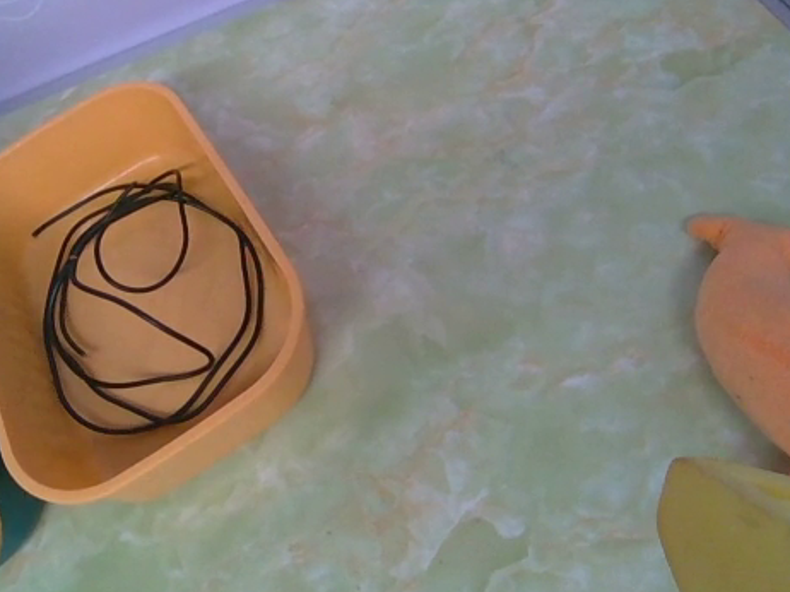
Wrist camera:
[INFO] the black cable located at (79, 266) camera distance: 0.439 m
